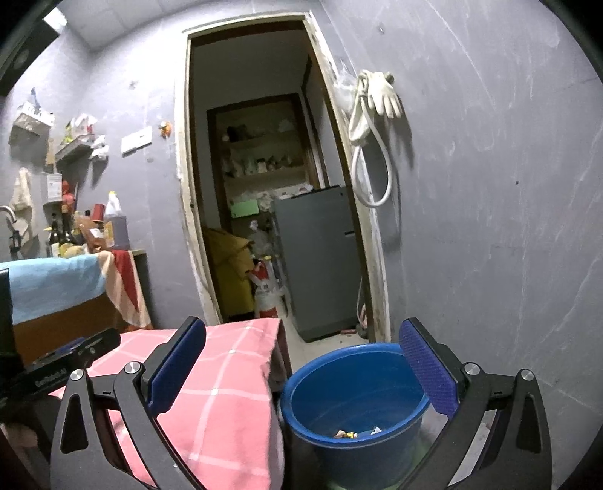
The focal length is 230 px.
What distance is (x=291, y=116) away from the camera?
205.3 cm

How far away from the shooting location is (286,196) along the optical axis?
6.518ft

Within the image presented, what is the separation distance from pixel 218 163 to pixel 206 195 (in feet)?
1.053

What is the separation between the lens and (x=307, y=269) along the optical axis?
1262 millimetres

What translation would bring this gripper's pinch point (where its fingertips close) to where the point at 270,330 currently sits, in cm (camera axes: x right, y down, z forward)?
(-6.3, 13.2, 34.2)

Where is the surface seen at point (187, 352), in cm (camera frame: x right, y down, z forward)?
(-4.9, 4.4, 8.6)

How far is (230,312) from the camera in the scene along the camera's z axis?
1805 mm

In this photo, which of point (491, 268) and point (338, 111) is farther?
point (338, 111)

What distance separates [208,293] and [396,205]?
2.761 ft

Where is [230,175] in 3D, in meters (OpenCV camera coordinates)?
(-0.644, -0.713, 2.031)

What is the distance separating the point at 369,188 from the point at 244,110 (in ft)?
6.069

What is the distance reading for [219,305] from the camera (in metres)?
0.928

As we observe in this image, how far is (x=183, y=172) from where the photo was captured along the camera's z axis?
32.14 inches

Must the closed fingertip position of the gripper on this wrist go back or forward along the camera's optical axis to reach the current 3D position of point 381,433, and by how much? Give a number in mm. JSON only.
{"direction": "forward", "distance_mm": 79}

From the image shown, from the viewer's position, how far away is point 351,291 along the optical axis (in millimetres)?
1309

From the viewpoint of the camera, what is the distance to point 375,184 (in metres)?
0.877

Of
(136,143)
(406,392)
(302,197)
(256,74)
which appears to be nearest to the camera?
(406,392)

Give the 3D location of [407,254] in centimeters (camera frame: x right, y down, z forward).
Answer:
(43.6, 1.3, 86.0)

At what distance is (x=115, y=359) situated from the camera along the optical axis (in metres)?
0.333

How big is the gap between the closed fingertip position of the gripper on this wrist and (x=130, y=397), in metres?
0.099

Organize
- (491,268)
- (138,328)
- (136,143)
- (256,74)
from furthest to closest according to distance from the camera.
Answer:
1. (256,74)
2. (136,143)
3. (138,328)
4. (491,268)

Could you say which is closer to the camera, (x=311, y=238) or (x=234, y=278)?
(x=311, y=238)

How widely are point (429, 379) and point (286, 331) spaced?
1.550 m

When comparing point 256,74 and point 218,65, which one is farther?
point 256,74

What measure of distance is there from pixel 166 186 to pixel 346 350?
0.870 meters

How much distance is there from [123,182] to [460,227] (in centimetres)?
127.0

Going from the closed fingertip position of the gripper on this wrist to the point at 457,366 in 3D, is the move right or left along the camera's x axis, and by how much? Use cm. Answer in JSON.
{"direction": "right", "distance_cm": 5.7}
